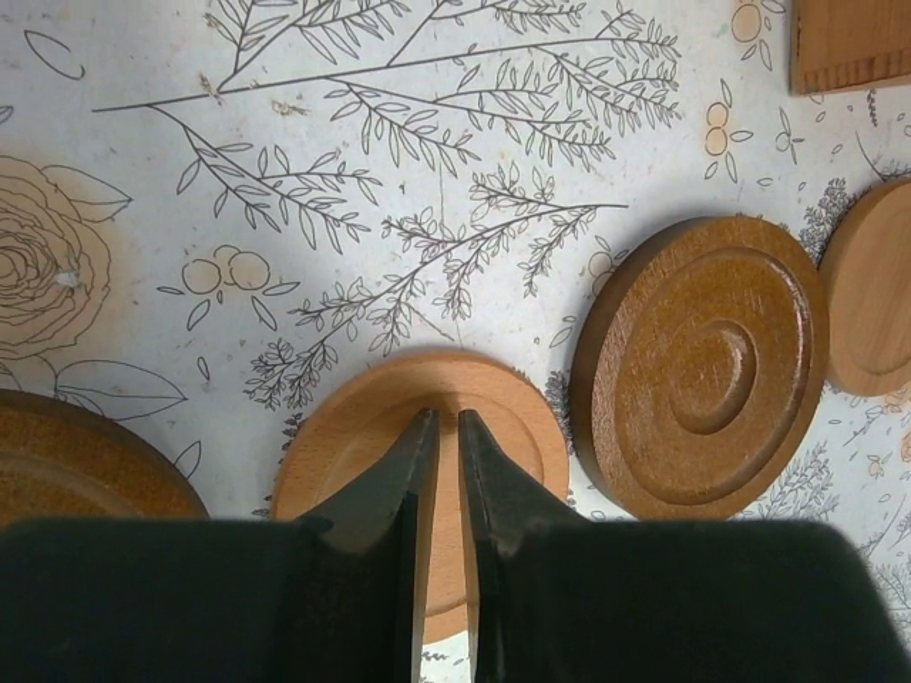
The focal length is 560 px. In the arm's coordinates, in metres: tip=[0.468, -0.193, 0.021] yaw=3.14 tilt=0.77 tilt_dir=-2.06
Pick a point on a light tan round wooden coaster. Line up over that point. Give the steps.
Light tan round wooden coaster: at (864, 269)
Spot straight below the gripper: (431, 408)
Gap right in the picture ≈ 0.177 m
Gap up in the picture ≈ 0.036 m
Picture right, in the arm's axes = (cos(yaw), sin(yaw)) = (cos(3.14), sin(3.14)) = (-1.000, 0.002)
Picture up, in the arm's axes = (-sin(yaw), cos(yaw)) = (-0.002, -1.000)
Move = gap right × picture right + gap up × picture up = 0.177 × (-1.000, 0.002) + 0.036 × (-0.002, -1.000) = (-0.177, -0.036) m
Target = tip + move = (0.468, -0.193) + (-0.177, -0.036) = (0.291, -0.229) m
Length of the move = √((-0.177)² + (-0.036)²) = 0.181 m
Lined up to begin with (within 0.02 m)? 0.181 ≥ 0.02, so no
